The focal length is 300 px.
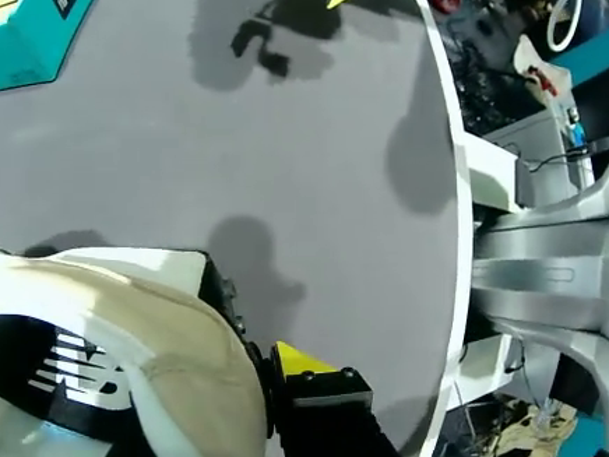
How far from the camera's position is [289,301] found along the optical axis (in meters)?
0.33

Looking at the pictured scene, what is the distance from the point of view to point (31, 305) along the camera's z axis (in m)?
0.05

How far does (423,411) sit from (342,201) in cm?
36.8

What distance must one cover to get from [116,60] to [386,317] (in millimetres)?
497

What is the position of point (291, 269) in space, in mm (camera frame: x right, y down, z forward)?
(-15, 46, 337)

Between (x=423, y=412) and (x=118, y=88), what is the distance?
0.66 meters

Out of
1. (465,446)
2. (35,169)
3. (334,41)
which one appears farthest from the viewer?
(465,446)

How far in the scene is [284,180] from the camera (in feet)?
1.12

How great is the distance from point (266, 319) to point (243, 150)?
0.643 feet

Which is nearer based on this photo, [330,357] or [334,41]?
[330,357]

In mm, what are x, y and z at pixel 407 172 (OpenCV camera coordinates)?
(149, -80, 403)

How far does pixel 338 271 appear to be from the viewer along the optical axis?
1.169 feet

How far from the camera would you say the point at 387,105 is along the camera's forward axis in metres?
0.40

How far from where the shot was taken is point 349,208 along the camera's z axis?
36.7cm

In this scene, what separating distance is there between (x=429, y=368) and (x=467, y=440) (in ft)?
5.79

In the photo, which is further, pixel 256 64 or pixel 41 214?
pixel 256 64

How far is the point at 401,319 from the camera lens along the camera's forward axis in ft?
1.26

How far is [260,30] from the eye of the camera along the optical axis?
0.35 metres

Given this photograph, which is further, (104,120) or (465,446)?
(465,446)

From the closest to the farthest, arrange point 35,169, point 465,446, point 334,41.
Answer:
1. point 35,169
2. point 334,41
3. point 465,446

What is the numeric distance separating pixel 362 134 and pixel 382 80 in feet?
0.37

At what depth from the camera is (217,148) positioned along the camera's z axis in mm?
320

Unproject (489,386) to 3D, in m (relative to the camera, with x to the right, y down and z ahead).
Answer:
(0.653, 0.518, 0.755)
